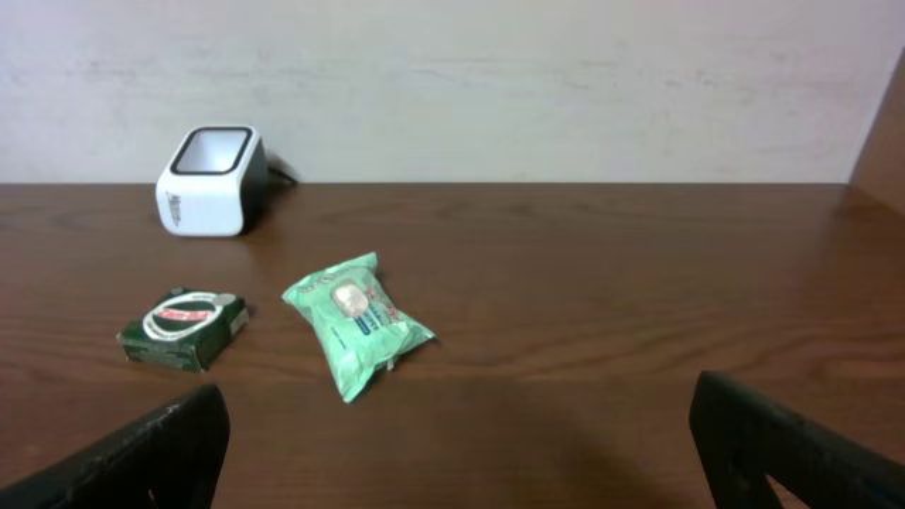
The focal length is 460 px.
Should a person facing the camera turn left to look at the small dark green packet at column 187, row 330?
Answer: No.
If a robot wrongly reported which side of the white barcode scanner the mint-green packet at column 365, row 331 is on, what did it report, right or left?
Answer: Left.
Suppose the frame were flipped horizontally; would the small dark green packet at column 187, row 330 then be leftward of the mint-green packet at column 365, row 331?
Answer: No.
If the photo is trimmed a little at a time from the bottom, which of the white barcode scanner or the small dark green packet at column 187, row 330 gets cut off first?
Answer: The small dark green packet.
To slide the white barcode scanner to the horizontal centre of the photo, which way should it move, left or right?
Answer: Right.
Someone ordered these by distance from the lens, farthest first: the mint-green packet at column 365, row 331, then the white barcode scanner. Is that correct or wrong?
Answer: Wrong.
